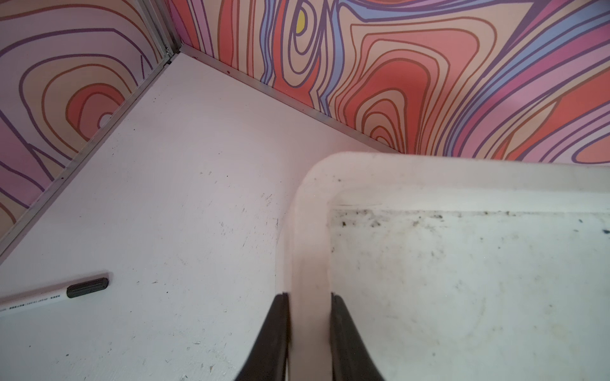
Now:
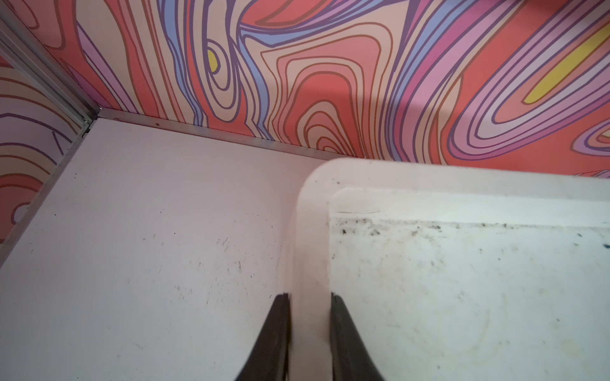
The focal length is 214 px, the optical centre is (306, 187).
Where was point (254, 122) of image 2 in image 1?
[319, 93]
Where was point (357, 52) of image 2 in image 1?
[451, 47]
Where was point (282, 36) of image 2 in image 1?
[379, 12]
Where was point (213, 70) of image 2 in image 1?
[297, 32]
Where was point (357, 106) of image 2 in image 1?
[429, 101]
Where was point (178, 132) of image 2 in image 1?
[245, 84]
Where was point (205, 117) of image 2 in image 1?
[273, 76]
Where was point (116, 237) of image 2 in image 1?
[178, 164]
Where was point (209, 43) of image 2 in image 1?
[304, 3]
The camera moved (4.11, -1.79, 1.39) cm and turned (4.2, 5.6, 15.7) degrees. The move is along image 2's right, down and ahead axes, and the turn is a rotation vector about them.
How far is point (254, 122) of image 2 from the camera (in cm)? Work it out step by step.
Match in image 1: (319, 93)
Lens distortion: small, but non-square pixels can throw off triangulation
Depth by eye ≈ 41.4 cm
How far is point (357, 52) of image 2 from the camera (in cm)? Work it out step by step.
Match in image 1: (451, 47)
Lens distortion: small, but non-square pixels can throw off triangulation
Depth by eye ≈ 29.1 cm
